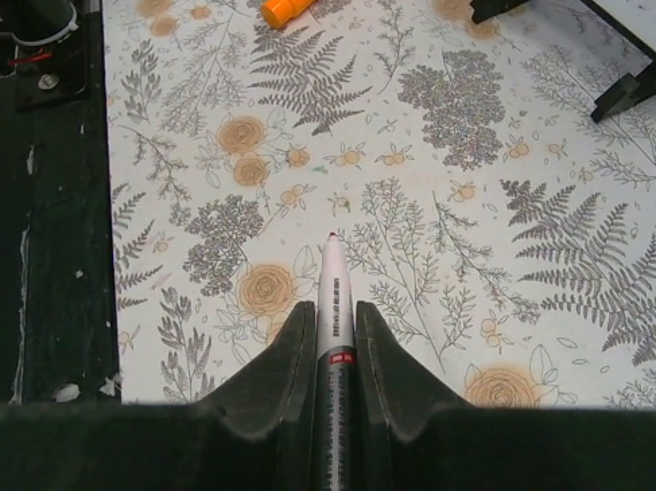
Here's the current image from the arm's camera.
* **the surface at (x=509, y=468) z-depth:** 3 cm.
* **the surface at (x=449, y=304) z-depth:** 35 cm.
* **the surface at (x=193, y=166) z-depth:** 44 cm.
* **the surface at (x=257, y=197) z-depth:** 41 cm.
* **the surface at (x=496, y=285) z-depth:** 36 cm.
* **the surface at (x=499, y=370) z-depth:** 33 cm.
